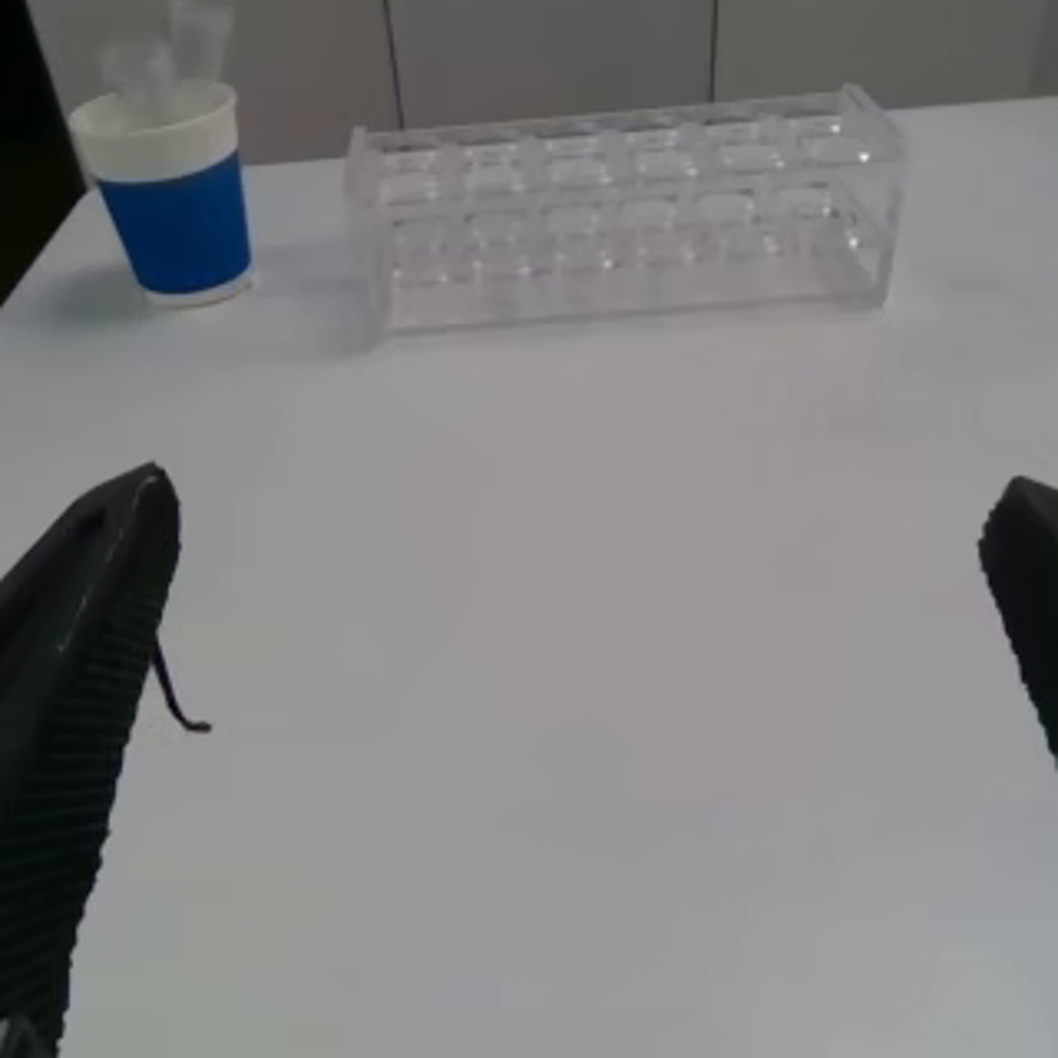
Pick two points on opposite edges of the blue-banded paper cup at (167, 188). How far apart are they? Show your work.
Physical size ≈ 8.4 cm
Edges: (156, 127), (189, 302)
Size in pixels = sqrt((189 - 156)^2 + (302 - 127)^2) = 178 px
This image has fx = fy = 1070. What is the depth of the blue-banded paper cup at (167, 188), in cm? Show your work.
Distance = focal length * physical size / size in pixels = 1070 * 8.4 / 178 = 50.5 cm
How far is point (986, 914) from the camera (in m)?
0.257
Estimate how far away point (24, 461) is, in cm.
44.2
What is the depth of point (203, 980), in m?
0.261
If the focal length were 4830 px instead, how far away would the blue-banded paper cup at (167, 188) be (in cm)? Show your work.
Distance = focal length * physical size / size in pixels = 4830 * 8.4 / 178 = 227.9 cm
